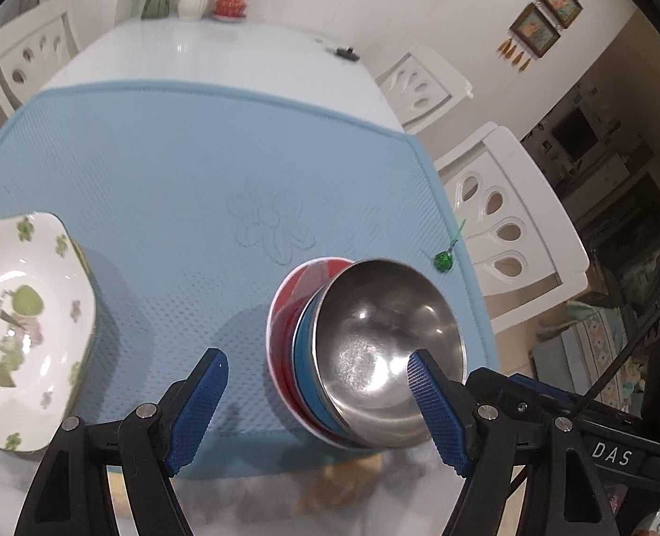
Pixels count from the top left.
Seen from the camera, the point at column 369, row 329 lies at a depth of 0.187 m.
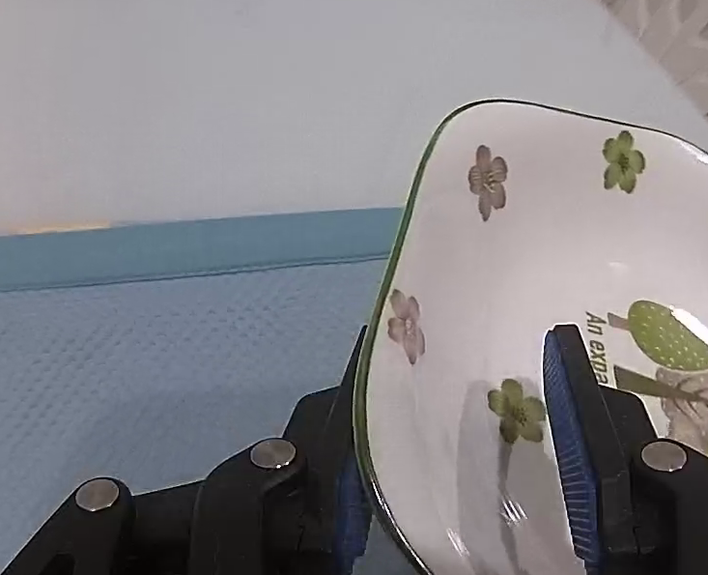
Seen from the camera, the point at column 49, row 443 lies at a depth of 0.223 m.
